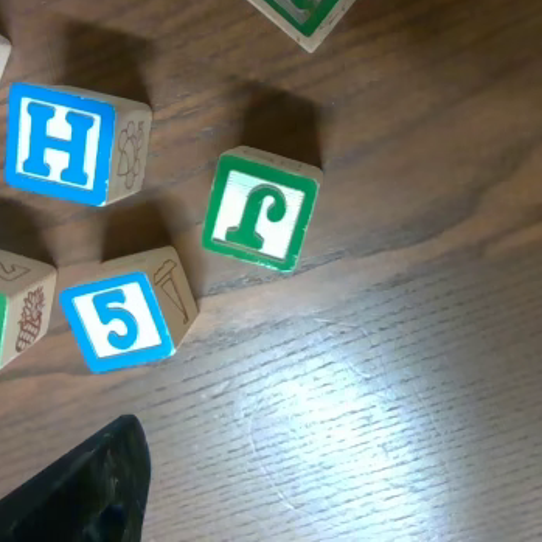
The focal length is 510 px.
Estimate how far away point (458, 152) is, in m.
0.175
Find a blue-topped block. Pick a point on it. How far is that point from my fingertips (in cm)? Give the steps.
Where the fingertips would meet: pixel (338, 445), depth ≈ 9.5 cm
Blue-topped block: pixel (76, 132), depth ≈ 14.2 cm
Forward = object depth − fingertip depth = 14.2 − 9.5 = 4.7 cm
Right of the fingertips ≈ -7.5 cm
Down from the fingertips ≈ -7.1 cm
Total distance = √(forward² + right² + down²) = √(4.7² + (-7.5)² + (-7.1)²) = 11.3 cm
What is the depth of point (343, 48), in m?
0.165
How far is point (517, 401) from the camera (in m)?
0.203
